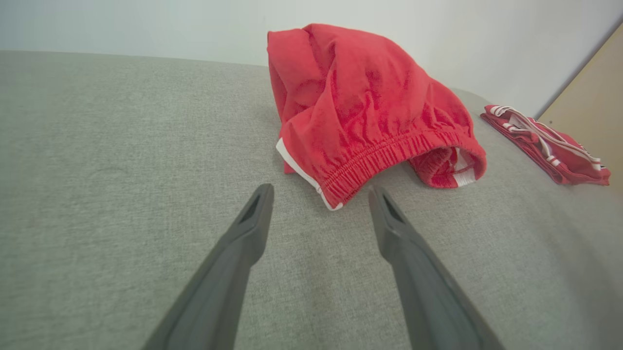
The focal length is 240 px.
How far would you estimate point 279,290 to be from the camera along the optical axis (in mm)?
133

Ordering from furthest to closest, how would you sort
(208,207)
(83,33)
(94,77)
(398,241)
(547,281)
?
(83,33) > (94,77) > (547,281) > (208,207) > (398,241)

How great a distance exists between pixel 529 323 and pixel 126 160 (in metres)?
0.32

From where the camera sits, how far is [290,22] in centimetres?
49.3

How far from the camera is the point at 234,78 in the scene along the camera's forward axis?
294 millimetres

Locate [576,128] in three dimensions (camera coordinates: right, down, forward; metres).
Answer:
(1.155, -0.247, 0.970)

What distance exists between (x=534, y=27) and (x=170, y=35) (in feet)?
3.45

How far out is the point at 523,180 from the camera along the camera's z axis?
0.950 ft

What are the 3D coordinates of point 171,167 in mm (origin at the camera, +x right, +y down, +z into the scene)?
(-101, -12, 166)

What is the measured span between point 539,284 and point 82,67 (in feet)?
1.61

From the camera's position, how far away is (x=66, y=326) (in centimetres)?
9.9

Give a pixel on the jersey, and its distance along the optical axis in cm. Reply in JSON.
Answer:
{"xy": [545, 141], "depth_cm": 33.4}

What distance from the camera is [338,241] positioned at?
16.2cm

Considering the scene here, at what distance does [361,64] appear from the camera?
0.499 feet

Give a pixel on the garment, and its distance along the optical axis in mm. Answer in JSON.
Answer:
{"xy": [360, 107], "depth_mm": 154}

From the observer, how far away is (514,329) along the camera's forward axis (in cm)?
15.9

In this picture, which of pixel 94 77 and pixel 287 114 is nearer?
pixel 287 114

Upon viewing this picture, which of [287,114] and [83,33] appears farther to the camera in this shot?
[83,33]

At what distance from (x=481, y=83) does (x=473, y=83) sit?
1.56 inches
